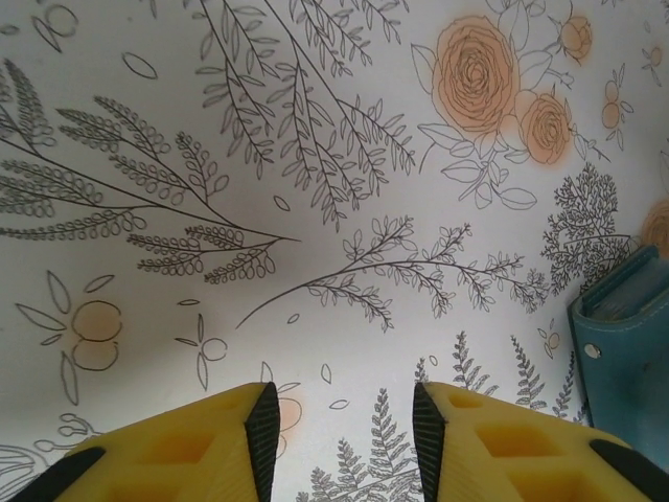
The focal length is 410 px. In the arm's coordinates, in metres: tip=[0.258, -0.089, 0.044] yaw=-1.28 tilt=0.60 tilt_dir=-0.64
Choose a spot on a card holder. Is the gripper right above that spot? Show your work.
Card holder: pixel (627, 357)
Where the gripper would land: (293, 357)
Error right in the image ≈ 0.136 m
Error up in the image ≈ -0.019 m
Image right, in the arm's axes = (cos(yaw), sin(yaw)) = (cos(-1.28), sin(-1.28)) = (0.287, -0.958)
Image up, in the arm's axes = (-sin(yaw), cos(yaw)) = (0.958, 0.287)
Move = error right × image right + error up × image up = 0.136 × (0.287, -0.958) + (-0.019) × (0.958, 0.287) = (0.021, -0.136) m
New position = tip + move = (0.258, -0.089) + (0.021, -0.136) = (0.279, -0.225) m
Distance to move = √(0.021² + (-0.136)²) = 0.138 m
Lined up (within 0.02 m)? 0.138 ≥ 0.02, so no
